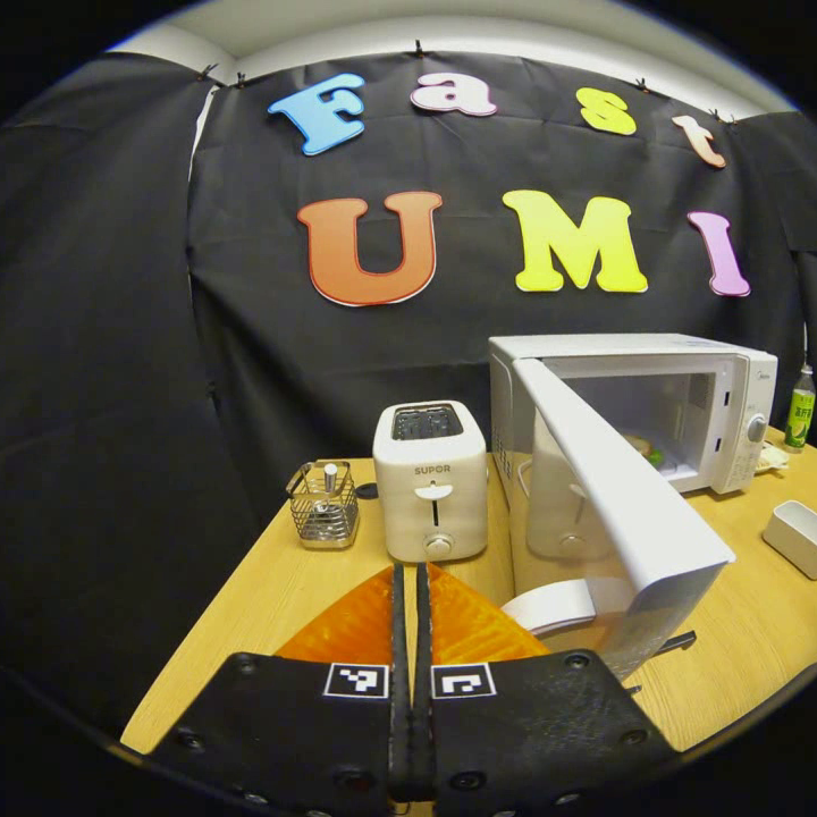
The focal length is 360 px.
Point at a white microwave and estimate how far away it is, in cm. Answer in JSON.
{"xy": [724, 392], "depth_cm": 37.0}
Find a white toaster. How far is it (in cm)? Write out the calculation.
Location: (430, 482)
Endpoints: (377, 488), (489, 475)
Size in the image = sqrt((489 - 377)**2 + (488 - 475)**2) = 113 px
Physical size ~ 11.3 cm
Depth = focal length * physical size / size in the image = 360 * 11.3 / 113 = 36.0 cm
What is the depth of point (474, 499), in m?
0.361
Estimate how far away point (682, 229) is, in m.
0.646
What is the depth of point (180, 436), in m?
0.601
